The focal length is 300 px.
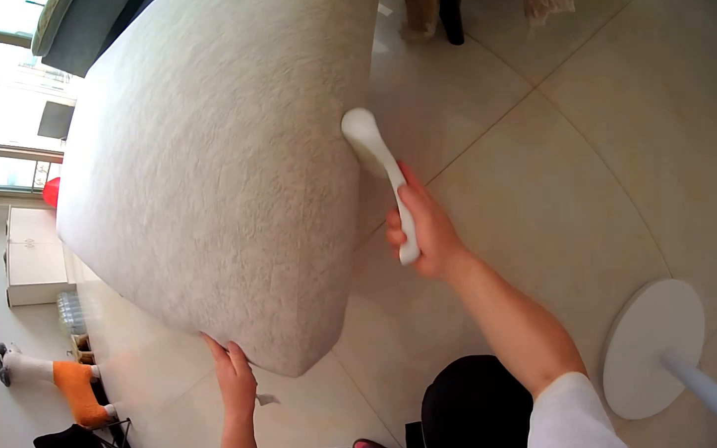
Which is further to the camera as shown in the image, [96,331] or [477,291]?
[96,331]

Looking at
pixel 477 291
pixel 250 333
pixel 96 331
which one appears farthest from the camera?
pixel 96 331

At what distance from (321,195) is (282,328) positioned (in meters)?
0.171

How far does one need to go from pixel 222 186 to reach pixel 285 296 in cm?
15.9

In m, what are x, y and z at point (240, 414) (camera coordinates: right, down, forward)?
(-0.159, 0.259, 0.333)

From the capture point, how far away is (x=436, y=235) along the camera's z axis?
1.109 feet

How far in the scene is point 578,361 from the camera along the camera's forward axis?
250 millimetres

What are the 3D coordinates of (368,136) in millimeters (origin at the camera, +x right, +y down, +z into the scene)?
(13, -104, 351)

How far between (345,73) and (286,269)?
0.851ft

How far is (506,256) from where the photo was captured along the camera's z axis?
24.52 inches

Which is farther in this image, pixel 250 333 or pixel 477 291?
pixel 250 333

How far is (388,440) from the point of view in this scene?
2.107 ft

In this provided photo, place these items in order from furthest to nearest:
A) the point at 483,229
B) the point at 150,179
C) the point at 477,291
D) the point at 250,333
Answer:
the point at 483,229 > the point at 150,179 > the point at 250,333 > the point at 477,291

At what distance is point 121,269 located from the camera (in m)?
0.466

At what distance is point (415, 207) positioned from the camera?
350mm

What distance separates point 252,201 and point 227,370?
24.1cm

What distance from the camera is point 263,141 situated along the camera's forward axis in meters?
0.336

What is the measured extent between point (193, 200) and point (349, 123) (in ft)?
0.758

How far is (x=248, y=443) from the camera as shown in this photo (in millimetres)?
323

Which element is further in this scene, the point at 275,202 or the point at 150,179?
the point at 150,179

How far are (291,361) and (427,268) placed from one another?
211 mm

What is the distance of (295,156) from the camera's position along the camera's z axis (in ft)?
1.107

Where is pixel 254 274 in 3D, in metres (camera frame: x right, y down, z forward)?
(-0.125, 0.059, 0.347)
